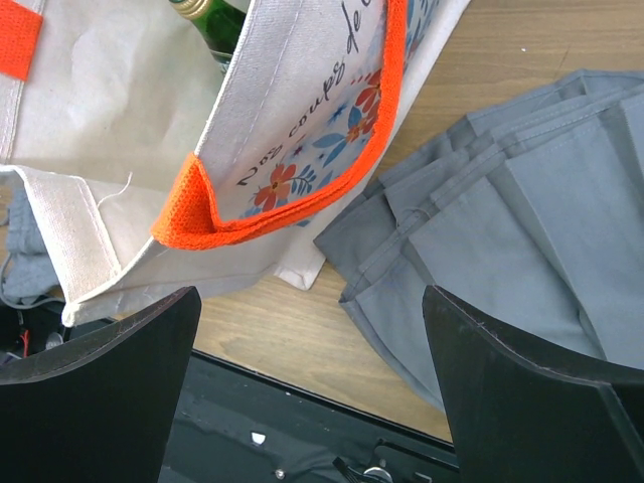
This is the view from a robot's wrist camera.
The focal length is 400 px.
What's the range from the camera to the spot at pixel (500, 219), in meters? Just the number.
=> 0.295
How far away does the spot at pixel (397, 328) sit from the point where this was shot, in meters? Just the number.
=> 0.327
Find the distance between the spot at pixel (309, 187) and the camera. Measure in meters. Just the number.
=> 0.321
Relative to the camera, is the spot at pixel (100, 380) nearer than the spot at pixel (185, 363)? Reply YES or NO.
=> YES
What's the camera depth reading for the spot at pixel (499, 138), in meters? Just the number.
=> 0.307
